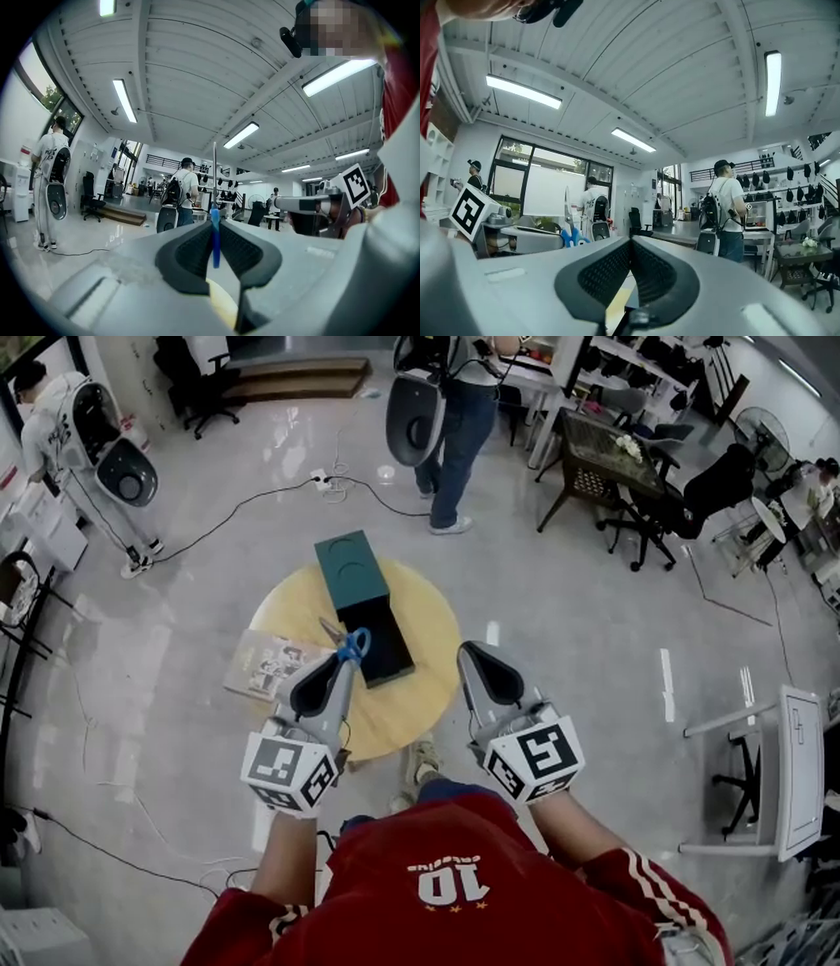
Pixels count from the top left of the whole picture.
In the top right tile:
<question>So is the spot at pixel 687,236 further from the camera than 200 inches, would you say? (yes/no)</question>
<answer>No</answer>
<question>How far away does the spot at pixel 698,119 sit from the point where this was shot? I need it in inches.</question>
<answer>80.2 inches</answer>
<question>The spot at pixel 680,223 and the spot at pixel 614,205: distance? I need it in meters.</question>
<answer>3.114 meters</answer>
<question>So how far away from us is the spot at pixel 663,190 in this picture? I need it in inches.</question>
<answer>208.3 inches</answer>
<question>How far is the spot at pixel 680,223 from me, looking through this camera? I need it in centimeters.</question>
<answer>456.7 centimeters</answer>
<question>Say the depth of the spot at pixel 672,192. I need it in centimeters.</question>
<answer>549.9 centimeters</answer>
